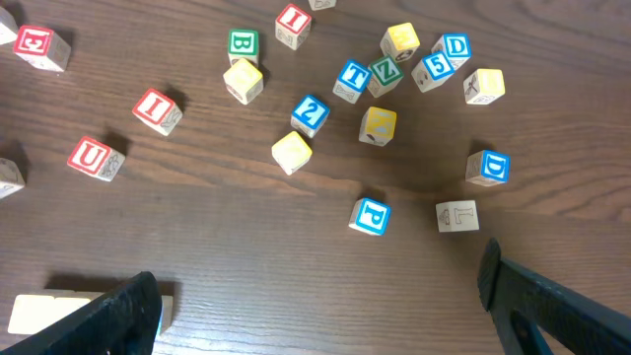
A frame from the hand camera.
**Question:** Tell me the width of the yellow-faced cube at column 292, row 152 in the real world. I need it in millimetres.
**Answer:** Roughly 35 mm.

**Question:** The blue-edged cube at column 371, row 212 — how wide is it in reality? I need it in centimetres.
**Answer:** Roughly 3.5 cm.

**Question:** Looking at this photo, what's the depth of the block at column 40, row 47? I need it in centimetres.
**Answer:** Roughly 31.3 cm.

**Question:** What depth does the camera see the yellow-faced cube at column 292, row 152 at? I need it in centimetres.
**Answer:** Roughly 32.1 cm.

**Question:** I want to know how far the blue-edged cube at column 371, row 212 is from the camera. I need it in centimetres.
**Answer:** Roughly 31.7 cm.

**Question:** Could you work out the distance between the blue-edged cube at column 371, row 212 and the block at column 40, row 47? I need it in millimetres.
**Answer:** Roughly 364 mm.

